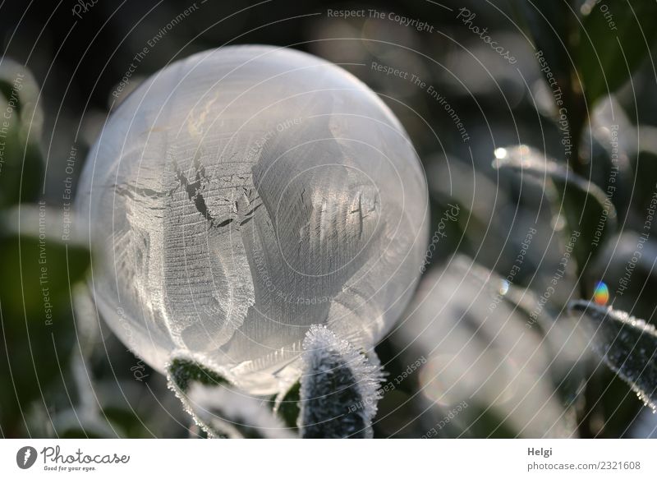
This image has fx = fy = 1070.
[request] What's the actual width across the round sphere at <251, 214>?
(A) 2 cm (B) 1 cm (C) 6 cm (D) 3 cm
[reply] (C) 6 cm
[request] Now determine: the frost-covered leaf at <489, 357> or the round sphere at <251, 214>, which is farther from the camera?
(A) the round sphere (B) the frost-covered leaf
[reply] (B) the frost-covered leaf
